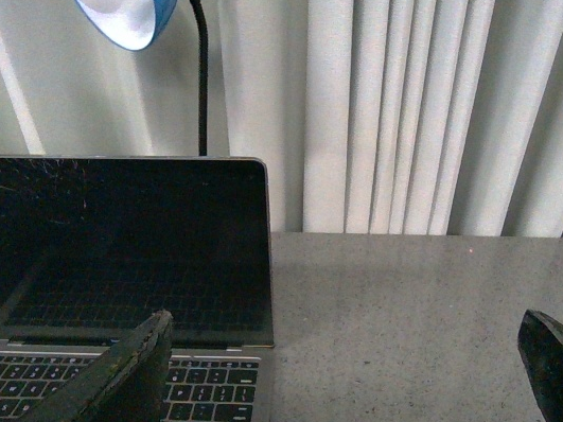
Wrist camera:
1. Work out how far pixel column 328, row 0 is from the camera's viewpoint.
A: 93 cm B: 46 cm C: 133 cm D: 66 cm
B
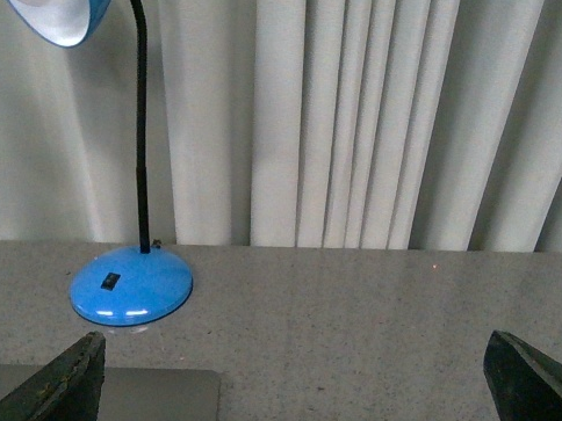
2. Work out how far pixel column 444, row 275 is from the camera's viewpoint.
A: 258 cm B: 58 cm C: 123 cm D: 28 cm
B
